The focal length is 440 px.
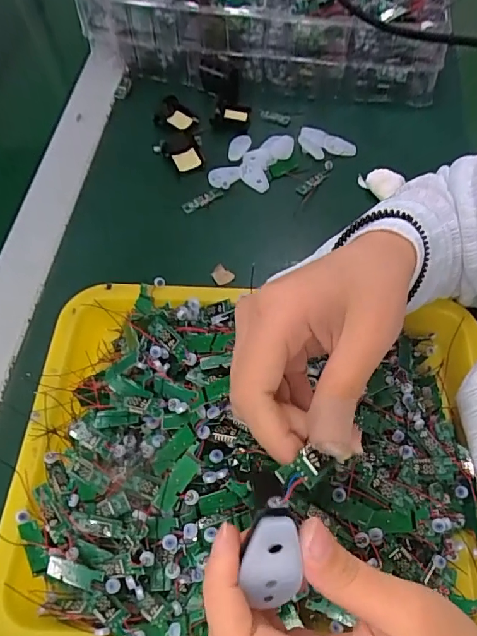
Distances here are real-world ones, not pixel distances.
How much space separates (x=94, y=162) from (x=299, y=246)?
229 millimetres

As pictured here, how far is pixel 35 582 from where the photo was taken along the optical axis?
0.268 m

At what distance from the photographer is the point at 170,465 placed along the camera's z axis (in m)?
0.254

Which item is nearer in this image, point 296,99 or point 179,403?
point 179,403

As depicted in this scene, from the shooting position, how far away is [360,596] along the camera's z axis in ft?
0.436

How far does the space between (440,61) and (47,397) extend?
1.704 feet

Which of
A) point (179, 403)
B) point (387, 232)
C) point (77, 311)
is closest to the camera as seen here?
point (387, 232)

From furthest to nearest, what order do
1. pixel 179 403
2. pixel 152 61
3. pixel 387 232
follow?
pixel 152 61 > pixel 179 403 > pixel 387 232

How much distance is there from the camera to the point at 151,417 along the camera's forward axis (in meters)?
0.286

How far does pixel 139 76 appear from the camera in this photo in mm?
598

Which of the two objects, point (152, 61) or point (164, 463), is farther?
point (152, 61)

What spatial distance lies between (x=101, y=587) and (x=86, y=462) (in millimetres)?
78

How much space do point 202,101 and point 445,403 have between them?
43.1 cm

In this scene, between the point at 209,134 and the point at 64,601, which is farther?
the point at 209,134

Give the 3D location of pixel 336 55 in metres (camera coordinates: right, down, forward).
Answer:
(0.116, -0.285, 0.557)

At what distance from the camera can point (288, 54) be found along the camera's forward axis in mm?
556

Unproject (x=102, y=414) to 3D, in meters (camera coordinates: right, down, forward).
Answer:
(-0.091, 0.070, 0.304)

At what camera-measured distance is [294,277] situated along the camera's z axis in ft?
0.583

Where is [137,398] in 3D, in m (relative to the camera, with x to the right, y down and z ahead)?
(-0.065, 0.057, 0.293)

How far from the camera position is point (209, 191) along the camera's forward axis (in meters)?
0.484

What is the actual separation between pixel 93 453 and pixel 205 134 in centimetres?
37.8

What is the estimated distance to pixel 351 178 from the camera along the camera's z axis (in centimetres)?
48.6

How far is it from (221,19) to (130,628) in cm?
57.6
